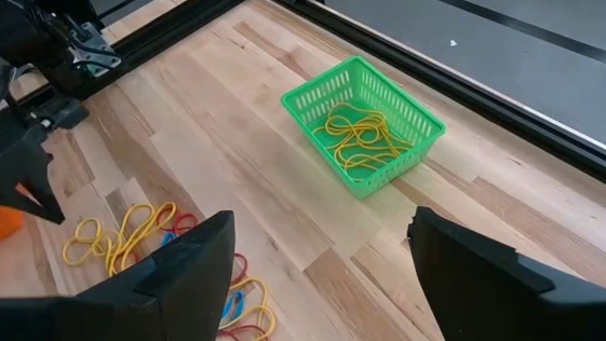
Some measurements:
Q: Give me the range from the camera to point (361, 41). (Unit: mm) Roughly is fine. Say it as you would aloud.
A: five hundred ten millimetres
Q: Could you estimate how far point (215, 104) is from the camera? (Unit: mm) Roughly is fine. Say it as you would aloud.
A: five hundred seven millimetres
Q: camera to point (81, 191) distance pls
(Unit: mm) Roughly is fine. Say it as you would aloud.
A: four hundred fifty-eight millimetres
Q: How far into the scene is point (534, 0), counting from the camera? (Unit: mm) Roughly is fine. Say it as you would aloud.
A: one thousand eight hundred sixty-nine millimetres
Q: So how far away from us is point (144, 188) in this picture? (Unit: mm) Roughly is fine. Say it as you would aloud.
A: four hundred forty-two millimetres
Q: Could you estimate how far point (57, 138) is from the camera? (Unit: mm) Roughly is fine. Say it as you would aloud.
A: five hundred twenty-nine millimetres
